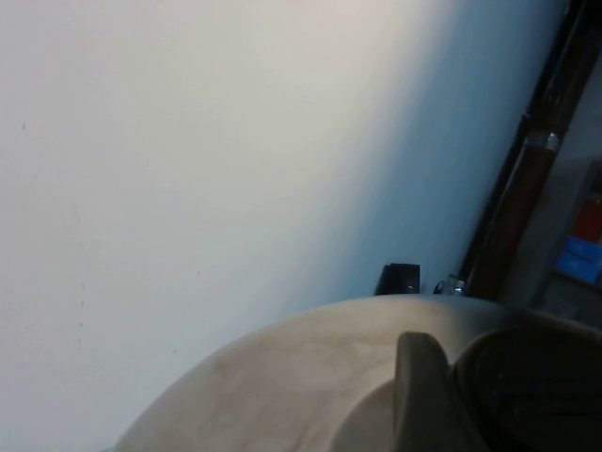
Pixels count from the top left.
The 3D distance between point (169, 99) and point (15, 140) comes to 11.8 centimeters.
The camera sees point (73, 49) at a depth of 35.5 centimeters.
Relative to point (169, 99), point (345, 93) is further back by 20.0 centimeters.
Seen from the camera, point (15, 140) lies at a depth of 34.9 centimeters.
